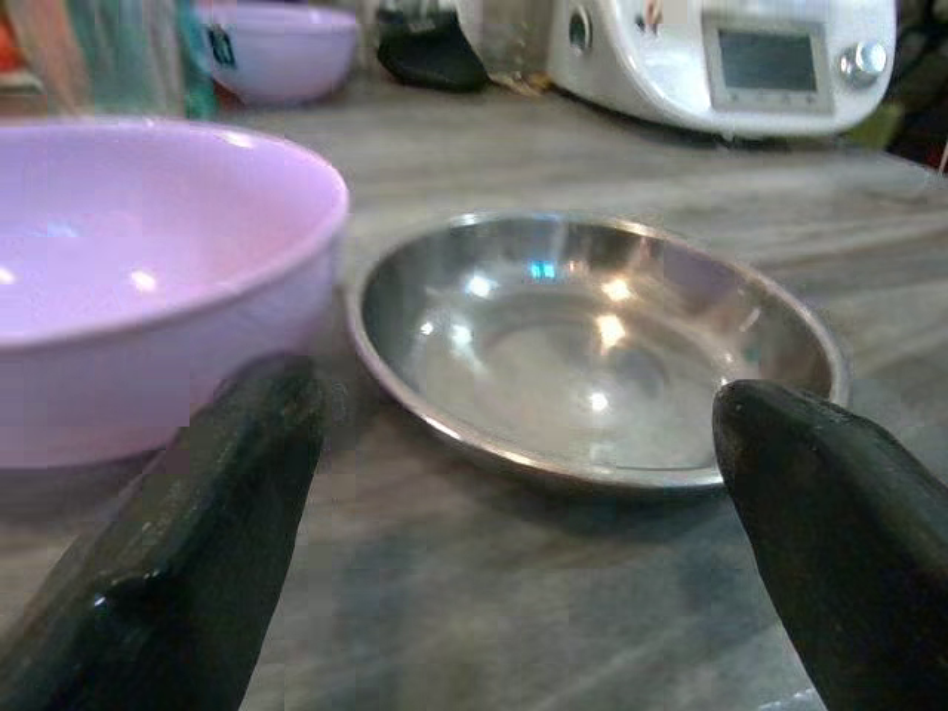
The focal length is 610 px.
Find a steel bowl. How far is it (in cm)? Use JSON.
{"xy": [593, 348], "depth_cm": 22.3}
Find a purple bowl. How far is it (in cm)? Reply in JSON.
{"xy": [135, 265], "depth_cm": 19.9}
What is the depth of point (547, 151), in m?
0.442
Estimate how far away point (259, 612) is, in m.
0.075
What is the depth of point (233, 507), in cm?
6.5
